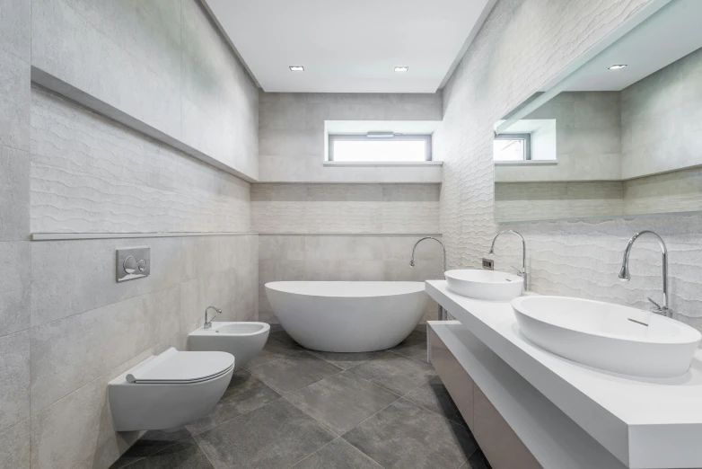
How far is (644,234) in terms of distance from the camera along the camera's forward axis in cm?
113

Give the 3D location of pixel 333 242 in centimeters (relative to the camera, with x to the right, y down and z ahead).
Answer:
(-21, 9, 360)

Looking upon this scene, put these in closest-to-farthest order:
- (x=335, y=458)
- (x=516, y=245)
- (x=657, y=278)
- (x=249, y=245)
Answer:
(x=657, y=278)
(x=335, y=458)
(x=516, y=245)
(x=249, y=245)

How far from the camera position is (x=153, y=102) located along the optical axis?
65.2 inches

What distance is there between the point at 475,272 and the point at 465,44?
6.86 ft

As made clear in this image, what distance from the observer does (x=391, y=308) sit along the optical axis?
259 cm

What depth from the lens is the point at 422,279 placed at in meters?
3.53

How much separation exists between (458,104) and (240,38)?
209cm

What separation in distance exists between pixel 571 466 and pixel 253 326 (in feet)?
6.88

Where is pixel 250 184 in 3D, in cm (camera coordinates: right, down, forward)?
(-122, -61, 359)

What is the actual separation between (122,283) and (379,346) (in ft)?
6.71

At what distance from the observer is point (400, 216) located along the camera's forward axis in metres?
3.63

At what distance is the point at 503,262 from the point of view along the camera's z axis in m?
2.16

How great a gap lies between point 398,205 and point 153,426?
117 inches

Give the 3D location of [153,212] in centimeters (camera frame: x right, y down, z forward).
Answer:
(-121, -13, 180)

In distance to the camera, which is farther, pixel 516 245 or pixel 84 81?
pixel 516 245

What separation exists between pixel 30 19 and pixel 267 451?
6.84 ft

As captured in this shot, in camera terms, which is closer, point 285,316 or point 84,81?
point 84,81

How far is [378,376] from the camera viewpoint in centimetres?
231

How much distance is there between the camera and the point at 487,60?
7.60ft

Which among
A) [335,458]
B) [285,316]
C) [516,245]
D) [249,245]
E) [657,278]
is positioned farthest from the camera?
[249,245]

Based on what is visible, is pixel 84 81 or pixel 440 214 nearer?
pixel 84 81

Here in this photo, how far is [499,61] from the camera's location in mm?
2137
